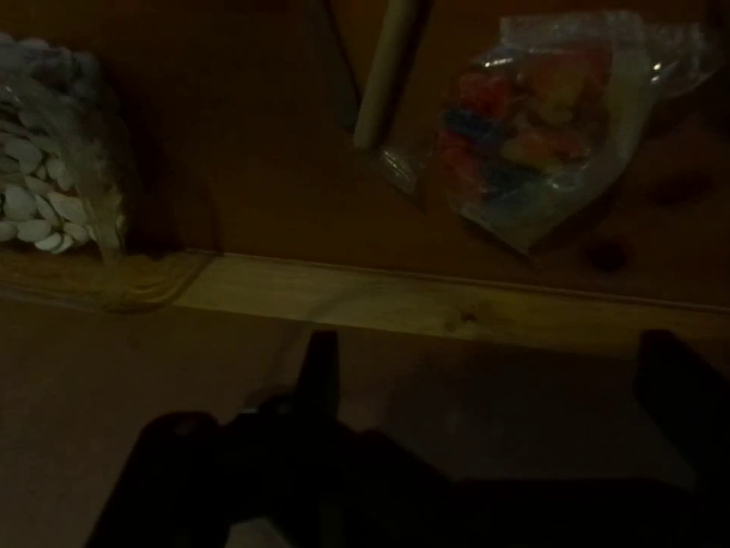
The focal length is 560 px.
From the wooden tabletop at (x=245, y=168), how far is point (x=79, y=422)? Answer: 15.0 cm
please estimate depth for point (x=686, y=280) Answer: 30.2 cm
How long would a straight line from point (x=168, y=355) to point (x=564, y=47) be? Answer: 23.8 cm
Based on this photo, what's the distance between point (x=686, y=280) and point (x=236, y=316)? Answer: 25.1 cm
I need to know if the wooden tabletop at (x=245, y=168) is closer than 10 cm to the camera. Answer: no
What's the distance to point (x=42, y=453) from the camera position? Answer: 25.4 cm
